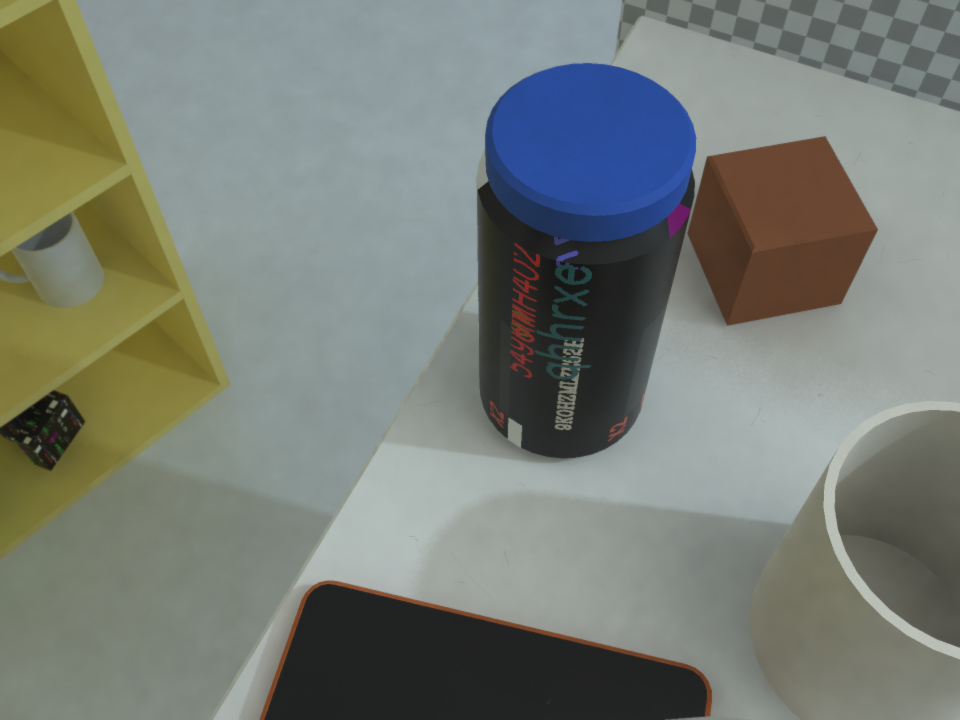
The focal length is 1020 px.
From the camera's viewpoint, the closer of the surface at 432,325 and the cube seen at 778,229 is the cube seen at 778,229.
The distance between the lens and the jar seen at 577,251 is 0.290 m.
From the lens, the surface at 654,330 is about 0.341 m away.
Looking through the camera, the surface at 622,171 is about 0.283 m away.
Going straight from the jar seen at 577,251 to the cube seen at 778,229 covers 0.136 m.
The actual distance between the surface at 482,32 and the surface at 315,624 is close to 1.648 m.
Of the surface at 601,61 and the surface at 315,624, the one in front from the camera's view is the surface at 315,624.
